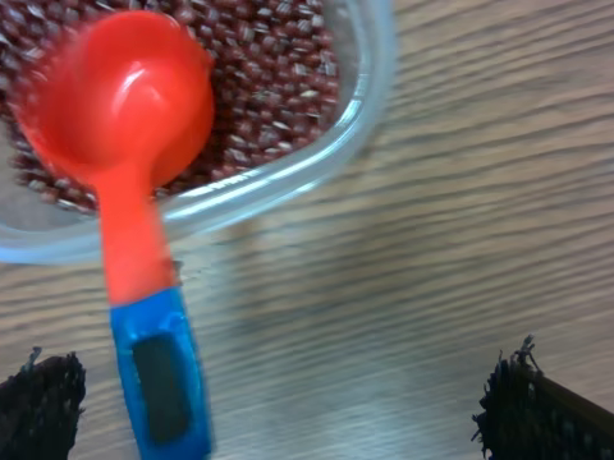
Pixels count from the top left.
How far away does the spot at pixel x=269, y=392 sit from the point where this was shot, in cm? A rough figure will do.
21 cm
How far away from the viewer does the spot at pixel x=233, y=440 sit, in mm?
210 mm
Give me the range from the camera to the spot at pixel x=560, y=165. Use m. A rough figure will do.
0.20 m
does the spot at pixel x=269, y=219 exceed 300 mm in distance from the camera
No
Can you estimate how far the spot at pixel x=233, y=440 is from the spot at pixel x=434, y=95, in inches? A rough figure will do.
8 in
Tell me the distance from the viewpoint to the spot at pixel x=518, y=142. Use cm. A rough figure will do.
20 cm
